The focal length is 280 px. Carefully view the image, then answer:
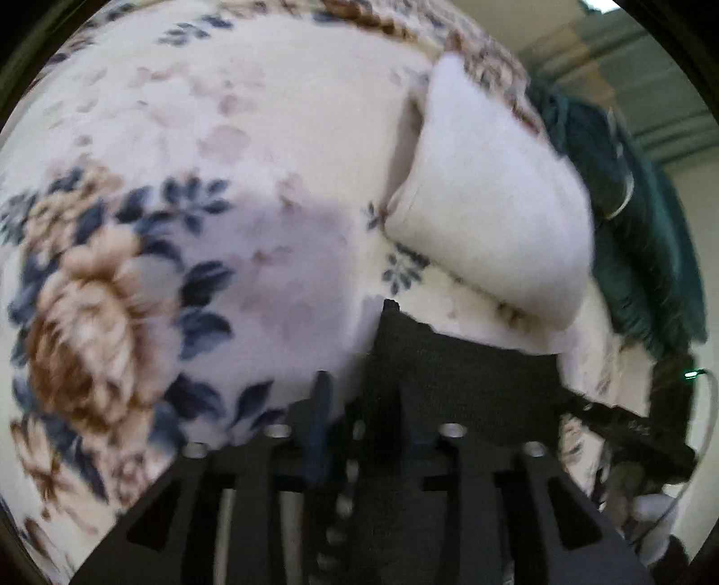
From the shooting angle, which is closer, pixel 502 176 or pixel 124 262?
pixel 124 262

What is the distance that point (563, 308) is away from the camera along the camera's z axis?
19.9 cm

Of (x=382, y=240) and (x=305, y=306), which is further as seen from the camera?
(x=382, y=240)

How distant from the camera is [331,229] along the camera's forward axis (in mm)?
138

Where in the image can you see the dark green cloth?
[647,252]

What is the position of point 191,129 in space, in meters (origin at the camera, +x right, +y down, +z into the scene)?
(-0.089, -0.093, 0.106)

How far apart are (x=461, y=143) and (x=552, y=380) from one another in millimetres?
185

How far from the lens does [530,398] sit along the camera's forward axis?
0.154 meters

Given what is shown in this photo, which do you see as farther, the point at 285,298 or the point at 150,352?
the point at 285,298

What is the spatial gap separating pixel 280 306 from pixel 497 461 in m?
0.104

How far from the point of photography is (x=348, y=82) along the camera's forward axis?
161 mm

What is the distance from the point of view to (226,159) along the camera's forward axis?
114mm

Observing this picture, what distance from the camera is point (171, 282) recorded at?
0.096 meters

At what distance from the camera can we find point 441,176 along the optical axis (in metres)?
0.142

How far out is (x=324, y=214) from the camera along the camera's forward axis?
137mm

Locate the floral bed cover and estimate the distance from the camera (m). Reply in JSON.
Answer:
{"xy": [189, 135], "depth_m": 0.105}

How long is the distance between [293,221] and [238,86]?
10.6cm

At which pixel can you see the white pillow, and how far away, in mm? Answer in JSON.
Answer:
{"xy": [490, 225], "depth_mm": 158}

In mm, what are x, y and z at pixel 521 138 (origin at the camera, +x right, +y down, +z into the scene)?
(138, -136, 169)

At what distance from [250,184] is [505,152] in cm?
17.3
